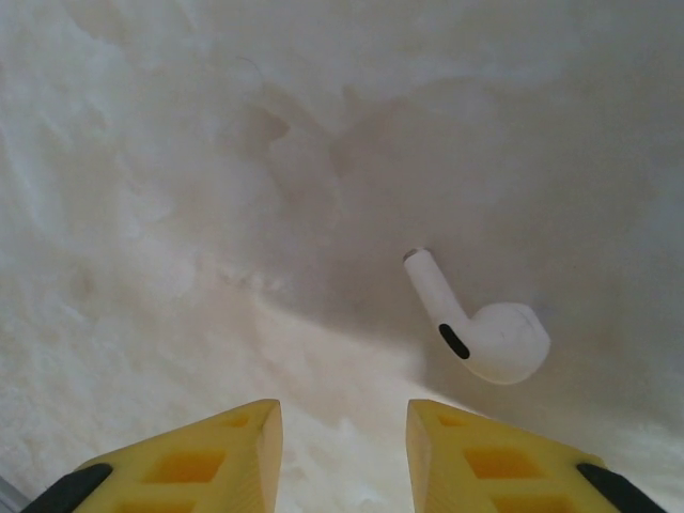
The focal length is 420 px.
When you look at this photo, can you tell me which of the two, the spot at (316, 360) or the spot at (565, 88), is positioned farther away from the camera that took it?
The spot at (316, 360)
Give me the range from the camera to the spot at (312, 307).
11.3 centimetres
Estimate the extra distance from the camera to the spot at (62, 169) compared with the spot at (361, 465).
2.7 centimetres
